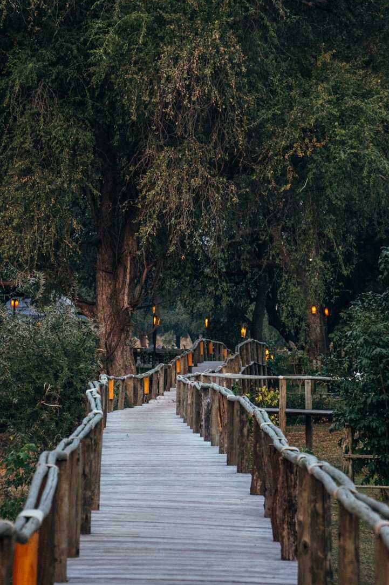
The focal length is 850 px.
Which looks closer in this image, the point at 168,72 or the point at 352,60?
the point at 168,72

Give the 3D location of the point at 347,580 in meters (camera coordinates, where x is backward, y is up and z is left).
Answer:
(-4.63, -1.56, -0.83)

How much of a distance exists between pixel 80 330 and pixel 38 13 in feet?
30.8

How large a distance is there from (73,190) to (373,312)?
889cm

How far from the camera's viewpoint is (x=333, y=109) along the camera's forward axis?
69.1ft

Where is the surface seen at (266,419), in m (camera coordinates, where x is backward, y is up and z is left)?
(-8.82, -1.31, -0.75)

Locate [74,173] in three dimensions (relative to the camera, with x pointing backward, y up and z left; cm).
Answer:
(-2075, 290, 293)

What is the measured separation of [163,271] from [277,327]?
57.0ft

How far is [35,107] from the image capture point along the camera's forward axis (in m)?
21.2

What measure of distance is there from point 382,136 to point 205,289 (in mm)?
10033

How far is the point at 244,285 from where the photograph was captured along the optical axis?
41.4 meters

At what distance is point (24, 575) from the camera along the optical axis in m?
4.52

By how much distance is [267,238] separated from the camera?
25.6 m

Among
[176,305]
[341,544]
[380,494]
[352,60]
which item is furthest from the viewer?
[176,305]

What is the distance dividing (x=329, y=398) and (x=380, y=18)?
440 inches

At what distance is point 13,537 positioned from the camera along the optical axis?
161 inches

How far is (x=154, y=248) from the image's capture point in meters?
26.0

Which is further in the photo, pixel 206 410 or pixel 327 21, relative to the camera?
pixel 327 21

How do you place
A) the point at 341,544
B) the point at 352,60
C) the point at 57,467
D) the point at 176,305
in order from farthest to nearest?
the point at 176,305, the point at 352,60, the point at 57,467, the point at 341,544

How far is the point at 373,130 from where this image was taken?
70.3ft

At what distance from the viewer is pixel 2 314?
700 inches

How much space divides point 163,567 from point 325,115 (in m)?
16.4

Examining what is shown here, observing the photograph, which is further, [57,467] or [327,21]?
[327,21]
